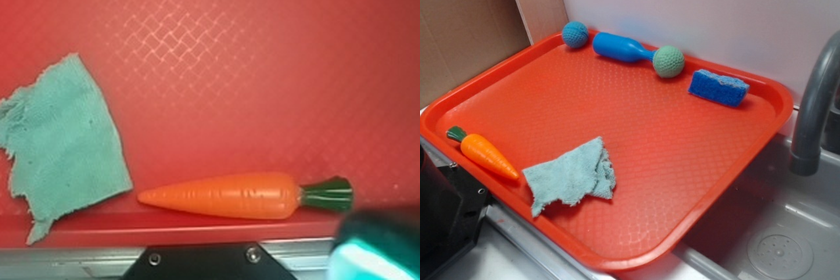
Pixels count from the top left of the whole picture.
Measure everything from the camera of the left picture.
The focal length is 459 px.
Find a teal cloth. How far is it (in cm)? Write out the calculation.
Pixel: (56, 140)
Opposite edges: (26, 86), (83, 208)
Apparent size = √((83 − 26)² + (208 − 86)²) = 135 px
Real size ≈ 8.5 cm
Depth = focal length × real size / apparent size = 459 × 8.5 / 135 = 28.9 cm
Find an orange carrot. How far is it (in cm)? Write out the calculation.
Pixel: (239, 193)
Opposite edges: (137, 196), (353, 196)
Apparent size = 353 − 137 = 216 px
Real size ≈ 13.4 cm
Depth = focal length × real size / apparent size = 459 × 13.4 / 216 = 28.5 cm
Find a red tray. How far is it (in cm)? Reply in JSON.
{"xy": [301, 42], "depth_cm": 30.3}
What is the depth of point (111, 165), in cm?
28.4
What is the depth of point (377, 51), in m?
0.30
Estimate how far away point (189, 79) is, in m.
0.30
